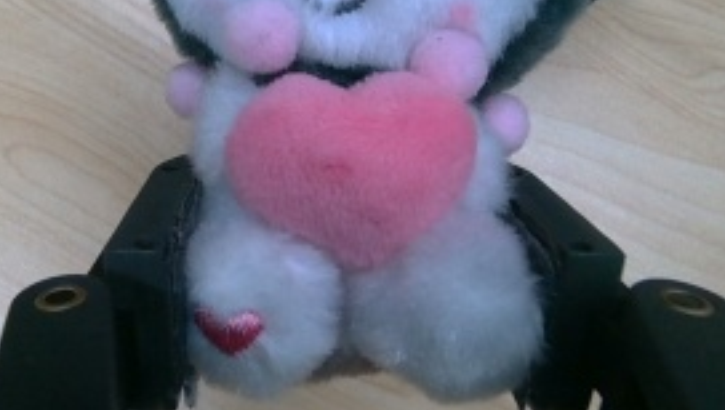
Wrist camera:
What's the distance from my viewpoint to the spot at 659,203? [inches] The camera is 8.6 in from the spot at 659,203.
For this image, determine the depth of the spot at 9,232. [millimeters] That's 176 mm.
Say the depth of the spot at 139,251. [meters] Around 0.071 m.
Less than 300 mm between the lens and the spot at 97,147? Yes
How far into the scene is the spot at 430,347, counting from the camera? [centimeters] Estimated at 7.5 cm.
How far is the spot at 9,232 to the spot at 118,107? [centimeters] Best guess: 5.4 cm.
